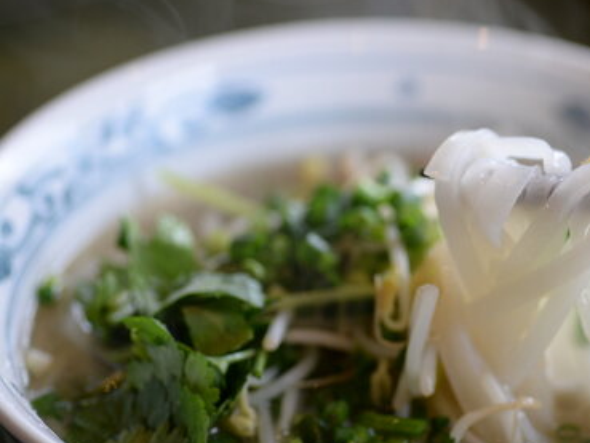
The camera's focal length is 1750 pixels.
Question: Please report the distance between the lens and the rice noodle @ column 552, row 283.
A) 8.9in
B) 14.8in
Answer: B

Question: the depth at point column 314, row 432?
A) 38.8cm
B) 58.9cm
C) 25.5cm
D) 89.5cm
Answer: A

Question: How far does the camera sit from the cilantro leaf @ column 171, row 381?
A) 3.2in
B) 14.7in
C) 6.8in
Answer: B

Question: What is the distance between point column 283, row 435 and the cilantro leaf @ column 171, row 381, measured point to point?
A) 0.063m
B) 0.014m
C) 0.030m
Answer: C

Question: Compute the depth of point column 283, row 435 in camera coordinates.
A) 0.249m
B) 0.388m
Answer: B

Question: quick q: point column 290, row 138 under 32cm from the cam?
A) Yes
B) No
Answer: B

